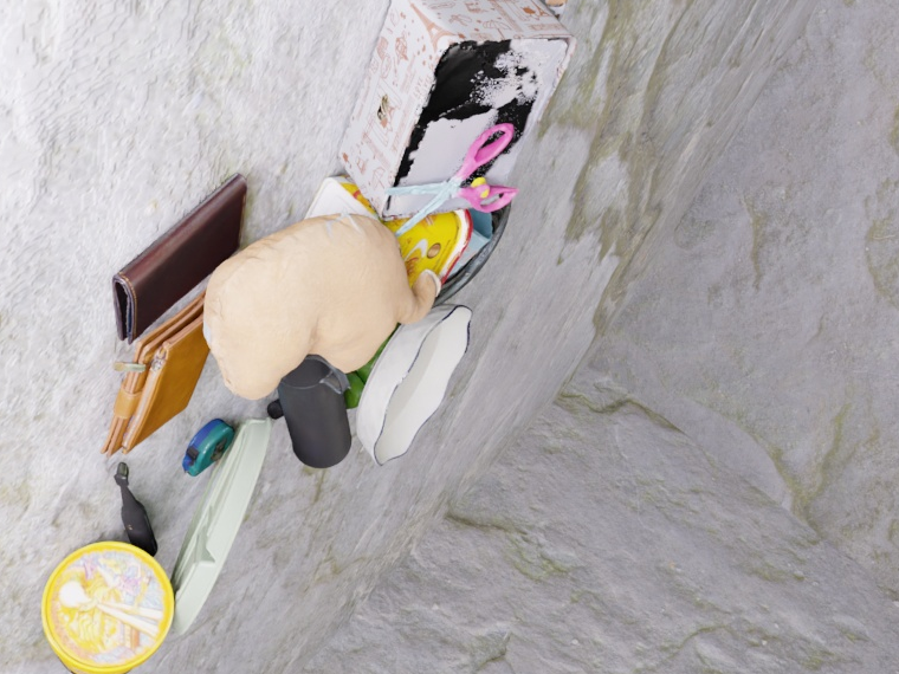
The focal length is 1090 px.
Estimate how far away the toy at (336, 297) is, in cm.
85.1
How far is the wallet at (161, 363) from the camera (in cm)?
86.2
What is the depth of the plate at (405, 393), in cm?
124.7
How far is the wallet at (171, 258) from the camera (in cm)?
78.7
